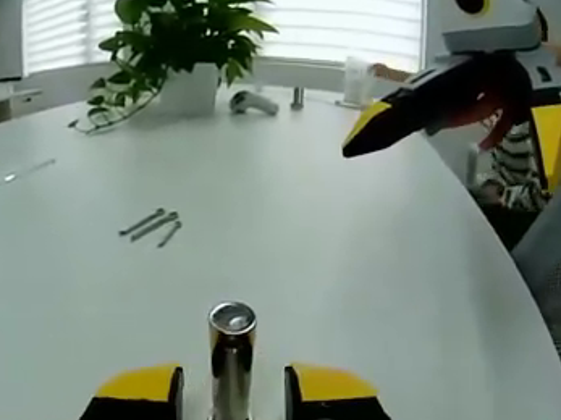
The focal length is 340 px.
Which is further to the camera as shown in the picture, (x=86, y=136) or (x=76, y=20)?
(x=76, y=20)

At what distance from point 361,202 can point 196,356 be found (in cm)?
24.9

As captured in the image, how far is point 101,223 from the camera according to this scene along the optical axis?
0.261m

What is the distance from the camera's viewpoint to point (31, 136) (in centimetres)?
57.9

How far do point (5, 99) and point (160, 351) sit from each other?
326.4cm

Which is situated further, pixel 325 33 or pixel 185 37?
pixel 325 33

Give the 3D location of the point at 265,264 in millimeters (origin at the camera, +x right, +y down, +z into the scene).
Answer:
(-10, 37, 234)

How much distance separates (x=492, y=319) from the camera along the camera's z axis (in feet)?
0.623

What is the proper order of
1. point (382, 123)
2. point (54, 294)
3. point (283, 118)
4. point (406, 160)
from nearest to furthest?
point (54, 294)
point (382, 123)
point (406, 160)
point (283, 118)

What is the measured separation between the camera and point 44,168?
387 millimetres

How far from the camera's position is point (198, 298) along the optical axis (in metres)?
0.192

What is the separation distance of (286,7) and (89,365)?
2510 millimetres

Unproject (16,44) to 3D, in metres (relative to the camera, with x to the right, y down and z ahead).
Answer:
(-3.098, -2.089, 2.871)

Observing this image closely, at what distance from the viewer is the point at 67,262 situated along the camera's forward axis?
0.205 metres

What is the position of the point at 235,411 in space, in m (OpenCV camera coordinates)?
(-0.014, 0.072, 0.107)

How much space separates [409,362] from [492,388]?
0.052m

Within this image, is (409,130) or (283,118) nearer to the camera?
(409,130)

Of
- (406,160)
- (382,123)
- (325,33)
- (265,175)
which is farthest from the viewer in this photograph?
(325,33)

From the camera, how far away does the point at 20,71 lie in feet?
9.840

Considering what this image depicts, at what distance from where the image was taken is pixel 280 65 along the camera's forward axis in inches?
88.48

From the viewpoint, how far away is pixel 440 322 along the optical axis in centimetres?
18.7

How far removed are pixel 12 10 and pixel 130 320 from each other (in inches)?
189.81

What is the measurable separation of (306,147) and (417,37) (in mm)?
1997
